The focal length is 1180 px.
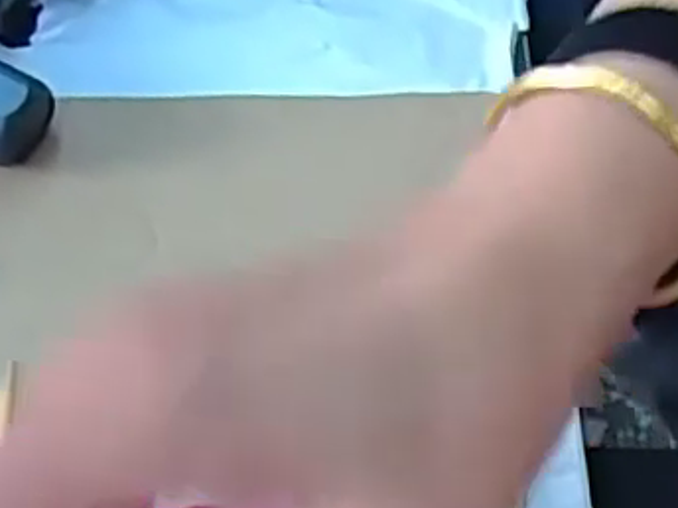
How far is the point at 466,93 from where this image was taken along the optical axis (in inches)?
18.93

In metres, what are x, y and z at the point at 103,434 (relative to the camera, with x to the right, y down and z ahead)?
(-0.042, 0.032, 0.218)

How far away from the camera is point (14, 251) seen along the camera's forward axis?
1.490 ft

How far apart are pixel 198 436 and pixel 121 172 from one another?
27.0 cm

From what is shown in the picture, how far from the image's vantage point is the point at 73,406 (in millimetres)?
220

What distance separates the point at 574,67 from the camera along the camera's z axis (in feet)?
0.88

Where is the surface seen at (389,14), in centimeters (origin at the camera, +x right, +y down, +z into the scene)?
(2.2, -10.6, 51.4)

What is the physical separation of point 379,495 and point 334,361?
25 mm

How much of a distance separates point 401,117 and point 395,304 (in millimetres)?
258

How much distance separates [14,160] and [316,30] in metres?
0.14

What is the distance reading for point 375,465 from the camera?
21.8 centimetres

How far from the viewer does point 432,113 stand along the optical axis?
478 mm

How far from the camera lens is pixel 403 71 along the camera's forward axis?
1.615 ft

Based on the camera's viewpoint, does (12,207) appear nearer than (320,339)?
No

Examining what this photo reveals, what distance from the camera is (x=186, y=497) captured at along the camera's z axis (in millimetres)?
218

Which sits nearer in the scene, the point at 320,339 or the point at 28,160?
the point at 320,339

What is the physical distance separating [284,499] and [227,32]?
32.4 cm

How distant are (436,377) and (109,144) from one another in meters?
0.29

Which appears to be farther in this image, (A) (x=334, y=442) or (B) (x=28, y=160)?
(B) (x=28, y=160)

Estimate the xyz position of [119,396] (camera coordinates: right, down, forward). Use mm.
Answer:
(-40, 25, 218)

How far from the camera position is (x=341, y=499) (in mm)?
216
